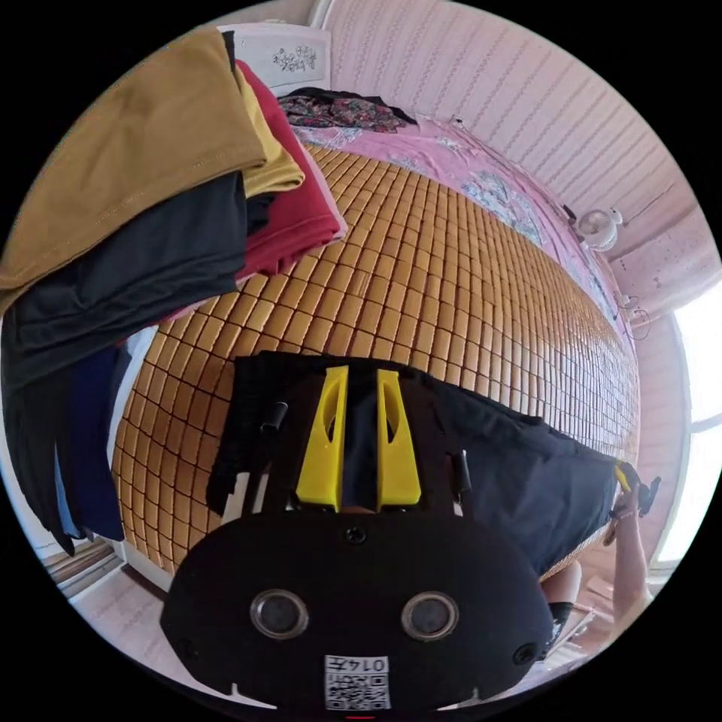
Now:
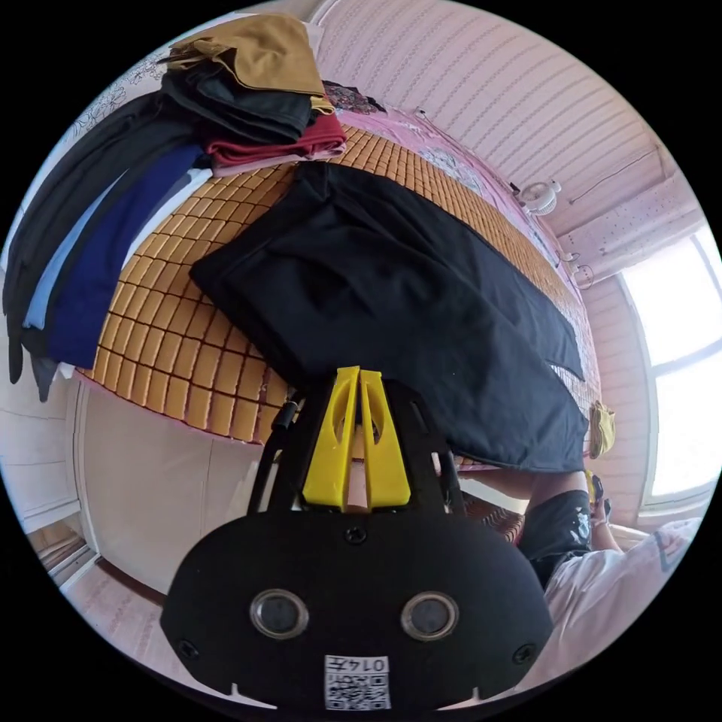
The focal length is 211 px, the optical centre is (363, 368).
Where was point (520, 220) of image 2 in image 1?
[580, 266]
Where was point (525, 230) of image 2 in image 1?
[584, 279]
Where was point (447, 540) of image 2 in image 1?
on the gripper
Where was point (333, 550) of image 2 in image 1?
on the gripper
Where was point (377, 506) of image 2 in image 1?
on the gripper
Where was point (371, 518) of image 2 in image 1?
on the gripper
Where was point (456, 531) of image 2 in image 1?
on the gripper
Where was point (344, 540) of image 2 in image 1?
on the gripper
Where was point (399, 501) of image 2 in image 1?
on the gripper
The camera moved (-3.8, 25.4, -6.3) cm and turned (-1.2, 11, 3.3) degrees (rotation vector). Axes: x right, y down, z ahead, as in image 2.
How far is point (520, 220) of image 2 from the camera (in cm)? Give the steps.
Same point in image 1: (580, 266)
Lens distortion: too large to triangulate
Estimated depth ~ 68.1 cm
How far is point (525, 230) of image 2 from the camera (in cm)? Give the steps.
Same point in image 1: (584, 279)
Lens distortion: too large to triangulate
Estimated depth ~ 66.5 cm
